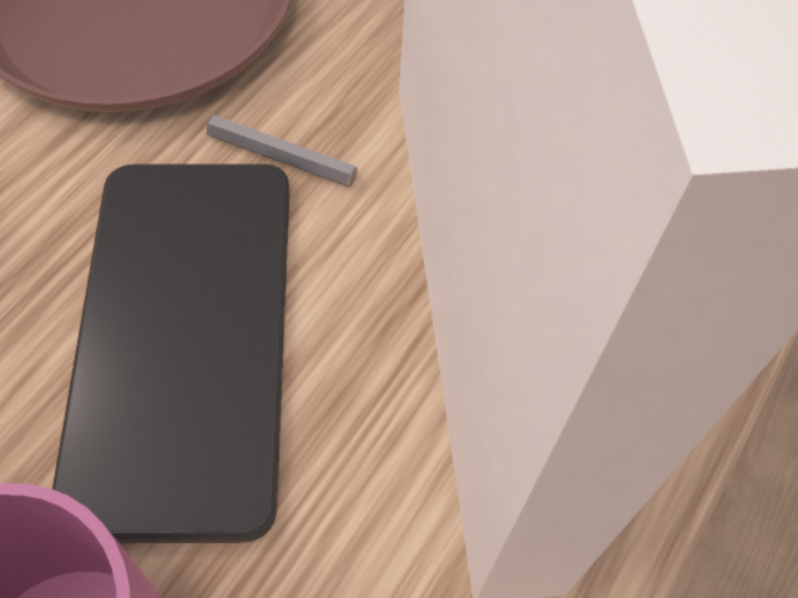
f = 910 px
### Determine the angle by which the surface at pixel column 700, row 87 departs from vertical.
90°.

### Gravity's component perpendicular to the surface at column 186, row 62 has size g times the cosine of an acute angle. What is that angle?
0°.

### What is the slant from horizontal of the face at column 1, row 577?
90°.

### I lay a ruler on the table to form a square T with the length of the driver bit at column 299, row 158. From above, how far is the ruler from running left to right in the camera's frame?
71°.

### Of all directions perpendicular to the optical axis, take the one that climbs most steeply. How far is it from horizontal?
31°.

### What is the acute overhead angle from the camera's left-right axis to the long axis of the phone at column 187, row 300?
88°.

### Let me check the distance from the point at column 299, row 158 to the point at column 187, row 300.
8 cm.

